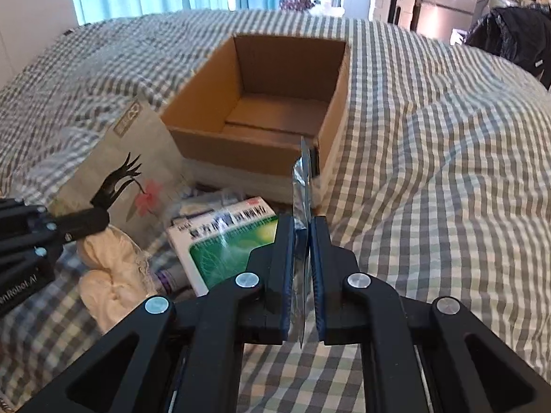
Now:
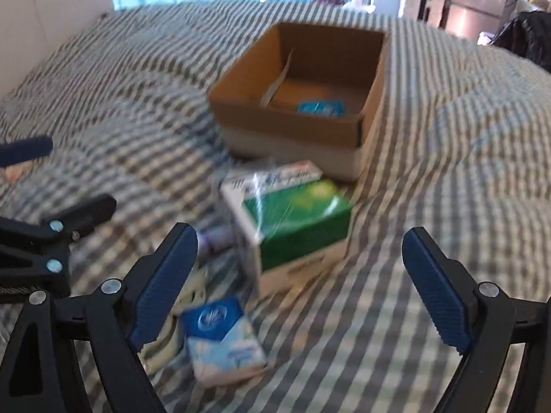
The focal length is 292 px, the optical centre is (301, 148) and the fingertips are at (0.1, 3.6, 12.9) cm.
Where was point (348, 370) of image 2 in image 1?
out of view
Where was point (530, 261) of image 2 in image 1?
[509, 290]
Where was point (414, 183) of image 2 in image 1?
[381, 207]
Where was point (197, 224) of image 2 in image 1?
[154, 263]
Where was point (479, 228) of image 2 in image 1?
[452, 257]
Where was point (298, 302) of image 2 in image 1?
[255, 350]
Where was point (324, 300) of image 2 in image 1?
[280, 349]
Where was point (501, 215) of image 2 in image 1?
[477, 240]
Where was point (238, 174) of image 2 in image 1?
[190, 208]
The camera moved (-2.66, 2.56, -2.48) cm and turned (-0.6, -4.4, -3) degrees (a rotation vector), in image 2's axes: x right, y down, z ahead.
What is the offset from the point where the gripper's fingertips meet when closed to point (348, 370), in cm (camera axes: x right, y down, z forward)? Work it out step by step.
In image 1: out of view, so can't triangulate
Depth by eye ≈ 14.7 cm
Right of the camera ≈ 3.1 cm
Down from the camera ≈ 14.4 cm
Offset = (right, down, depth) − fingertips = (3.1, 14.4, 14.7) − (0.1, 3.6, 12.9) = (3.0, 10.8, 1.8) cm
Between the fingers? no
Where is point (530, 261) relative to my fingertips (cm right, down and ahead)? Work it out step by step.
In image 1: (509, 290)
Lens distortion: too large to triangulate
Depth by eye ≈ 19.3 cm
Right of the camera ≈ 21.4 cm
Down from the camera ≈ 10.6 cm
Offset = (right, down, depth) − fingertips = (21.4, 10.6, 19.3) − (0.1, 3.6, 12.9) = (21.3, 7.0, 6.4) cm
Between the fingers? no
